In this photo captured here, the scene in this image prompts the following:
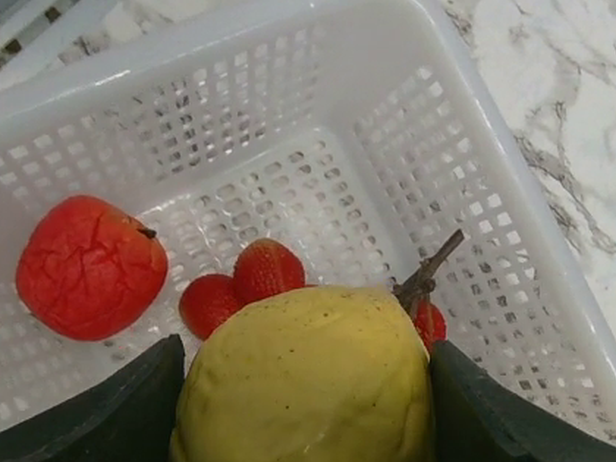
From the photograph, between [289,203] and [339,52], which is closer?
[339,52]

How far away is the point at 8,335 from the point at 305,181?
18.2cm

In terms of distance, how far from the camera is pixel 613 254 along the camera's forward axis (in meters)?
0.40

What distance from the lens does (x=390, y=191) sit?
34.6cm

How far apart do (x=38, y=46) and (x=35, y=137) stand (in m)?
0.14

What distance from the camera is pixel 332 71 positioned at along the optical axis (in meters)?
0.31

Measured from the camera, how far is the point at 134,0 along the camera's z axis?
0.36 metres

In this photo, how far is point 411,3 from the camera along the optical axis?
10.87 inches

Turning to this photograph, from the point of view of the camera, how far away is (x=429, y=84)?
29.1 cm

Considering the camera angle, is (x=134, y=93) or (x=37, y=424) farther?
(x=134, y=93)

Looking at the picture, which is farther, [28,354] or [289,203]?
[289,203]

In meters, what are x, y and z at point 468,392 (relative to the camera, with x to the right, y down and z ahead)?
(0.030, 0.031, 0.105)

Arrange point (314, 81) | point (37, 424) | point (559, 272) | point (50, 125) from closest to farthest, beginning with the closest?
point (37, 424), point (50, 125), point (559, 272), point (314, 81)

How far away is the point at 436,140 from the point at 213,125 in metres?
0.12

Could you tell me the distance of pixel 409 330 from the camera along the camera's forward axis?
0.14 meters

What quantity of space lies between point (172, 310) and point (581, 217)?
28.5 cm

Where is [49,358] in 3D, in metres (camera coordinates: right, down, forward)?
(-0.126, 0.062, 0.279)

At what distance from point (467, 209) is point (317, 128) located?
109 millimetres

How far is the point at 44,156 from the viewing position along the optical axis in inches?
9.93

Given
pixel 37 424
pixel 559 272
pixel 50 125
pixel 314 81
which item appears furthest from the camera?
pixel 314 81

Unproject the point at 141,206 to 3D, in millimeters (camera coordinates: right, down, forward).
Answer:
(-93, -13, 329)

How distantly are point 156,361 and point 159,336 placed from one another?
0.21 m

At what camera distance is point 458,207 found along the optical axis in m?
0.31
